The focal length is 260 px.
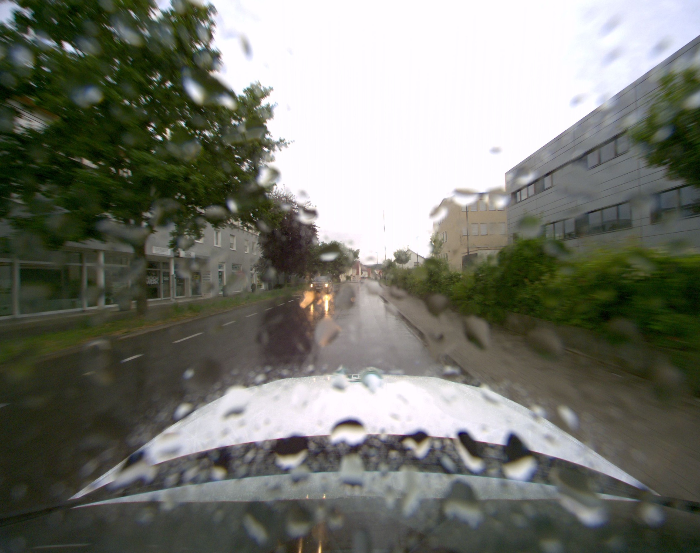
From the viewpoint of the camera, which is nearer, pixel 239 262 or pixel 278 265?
pixel 278 265

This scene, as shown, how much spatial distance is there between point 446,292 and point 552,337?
19.4 feet

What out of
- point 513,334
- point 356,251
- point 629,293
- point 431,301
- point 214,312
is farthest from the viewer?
point 356,251

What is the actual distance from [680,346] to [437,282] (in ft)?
30.7

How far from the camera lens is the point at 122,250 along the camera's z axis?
14.1 metres

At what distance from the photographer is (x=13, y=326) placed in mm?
9290

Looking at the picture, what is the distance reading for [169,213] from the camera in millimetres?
9403

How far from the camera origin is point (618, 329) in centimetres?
373

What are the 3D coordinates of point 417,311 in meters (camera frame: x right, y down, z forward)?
(2.43, 1.39, 10.09)

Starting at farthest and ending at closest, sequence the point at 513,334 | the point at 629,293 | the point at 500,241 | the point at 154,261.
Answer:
the point at 500,241, the point at 154,261, the point at 513,334, the point at 629,293

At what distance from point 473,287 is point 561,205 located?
17.9 m

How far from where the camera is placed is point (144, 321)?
7.99 meters

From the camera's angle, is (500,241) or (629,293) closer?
(629,293)

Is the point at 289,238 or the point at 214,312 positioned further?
the point at 289,238

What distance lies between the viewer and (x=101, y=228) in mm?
6594

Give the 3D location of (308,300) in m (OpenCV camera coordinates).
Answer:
(-6.21, 3.41, 35.05)

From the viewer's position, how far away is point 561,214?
19.8m

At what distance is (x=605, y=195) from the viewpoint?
1632cm

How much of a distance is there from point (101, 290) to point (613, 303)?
18889 millimetres

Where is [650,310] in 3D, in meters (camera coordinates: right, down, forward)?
(3.74, 0.45, 3.32)

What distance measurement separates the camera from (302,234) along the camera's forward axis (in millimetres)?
24043

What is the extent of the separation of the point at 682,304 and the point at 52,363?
10020 millimetres

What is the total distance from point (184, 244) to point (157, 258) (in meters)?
7.98
